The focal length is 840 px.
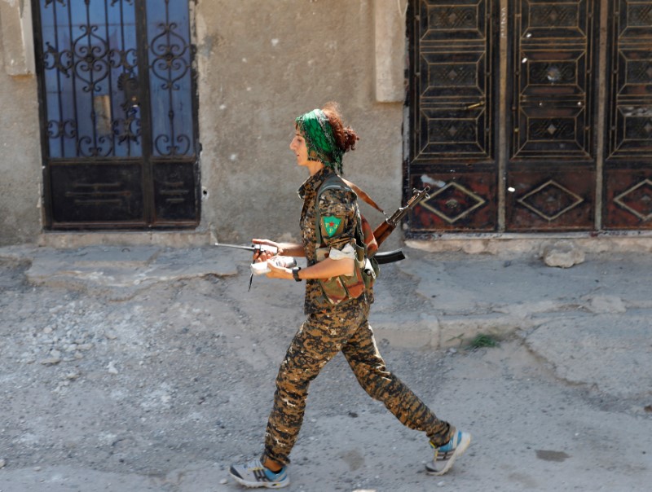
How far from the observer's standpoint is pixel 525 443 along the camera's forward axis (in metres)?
4.34

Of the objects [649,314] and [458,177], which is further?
[458,177]

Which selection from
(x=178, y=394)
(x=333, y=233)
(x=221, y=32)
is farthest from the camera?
(x=221, y=32)

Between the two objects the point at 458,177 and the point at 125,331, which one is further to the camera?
the point at 458,177

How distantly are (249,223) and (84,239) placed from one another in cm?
128

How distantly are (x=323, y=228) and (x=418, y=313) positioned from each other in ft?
7.38

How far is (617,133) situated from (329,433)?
353 cm

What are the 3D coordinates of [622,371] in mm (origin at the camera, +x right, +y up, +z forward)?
(1775, -750, 5043)

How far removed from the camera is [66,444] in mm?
4430

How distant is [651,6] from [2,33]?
490 cm

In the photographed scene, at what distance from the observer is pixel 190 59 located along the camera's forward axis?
6.38m

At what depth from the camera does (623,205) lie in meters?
6.58

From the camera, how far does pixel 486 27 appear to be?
6.37 metres

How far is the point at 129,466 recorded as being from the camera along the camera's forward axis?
4.19m

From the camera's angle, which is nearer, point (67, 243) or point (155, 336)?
point (155, 336)

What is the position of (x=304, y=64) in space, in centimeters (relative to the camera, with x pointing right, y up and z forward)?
(-16, 136, 632)

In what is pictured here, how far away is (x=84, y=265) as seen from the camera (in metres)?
6.07

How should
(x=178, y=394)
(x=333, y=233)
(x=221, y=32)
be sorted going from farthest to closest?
(x=221, y=32)
(x=178, y=394)
(x=333, y=233)

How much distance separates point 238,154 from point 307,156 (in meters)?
2.86

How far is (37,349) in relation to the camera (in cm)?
531

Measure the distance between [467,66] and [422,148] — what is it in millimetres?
706

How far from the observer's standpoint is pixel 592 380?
16.5 ft

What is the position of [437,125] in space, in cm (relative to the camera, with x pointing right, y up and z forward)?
(85, 92, 646)
